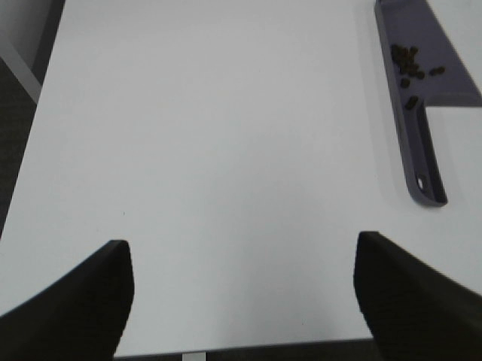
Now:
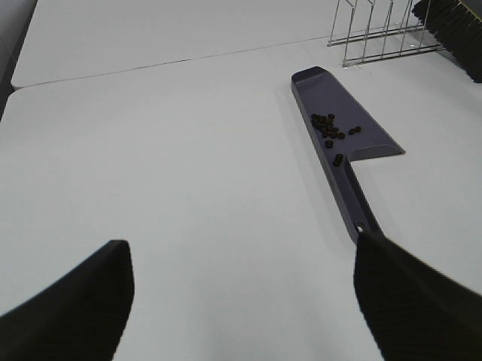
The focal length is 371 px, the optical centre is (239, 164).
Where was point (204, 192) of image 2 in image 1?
[263, 116]
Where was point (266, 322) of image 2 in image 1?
[309, 255]
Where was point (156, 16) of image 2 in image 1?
out of view
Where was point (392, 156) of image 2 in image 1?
[473, 108]
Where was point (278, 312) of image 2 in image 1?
[321, 248]
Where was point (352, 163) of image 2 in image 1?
[427, 109]
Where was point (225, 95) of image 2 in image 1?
[298, 7]
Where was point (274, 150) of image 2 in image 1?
[343, 80]
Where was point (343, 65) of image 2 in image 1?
out of view
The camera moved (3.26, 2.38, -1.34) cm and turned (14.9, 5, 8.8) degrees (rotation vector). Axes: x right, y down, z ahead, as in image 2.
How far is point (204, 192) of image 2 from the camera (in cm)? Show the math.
Match in image 1: (263, 116)
Lens distortion: small
With the camera's turn undone = (263, 116) rotated by (-14.9, -5, -8.8) degrees = (230, 212)
Shift in x = 230 - 204 = 26 px
Pixels from centre = 230 - 239 = -9 px
Depth = (focal length · move right - pixels from centre · move ahead) / shift = (371 · 3.26 - (-9) · (-1.34)) / 26 = (1209.46 - 12.06) / 26 = 1197.4 / 26 = 46.1 cm
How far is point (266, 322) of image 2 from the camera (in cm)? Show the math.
Match in image 1: (309, 255)
Lens distortion: small
With the camera's turn undone = (309, 255) rotated by (-14.9, -5, -8.8) degrees = (303, 353)
Shift in x = 303 - 266 = 37 px
Pixels from centre = 303 - 239 = 64 px
Depth = (focal length · move right - pixels from centre · move ahead) / shift = (371 · 3.26 - 64 · (-1.34)) / 37 = (1209.46 - (-85.76)) / 37 = 1295.22 / 37 = 35.0 cm
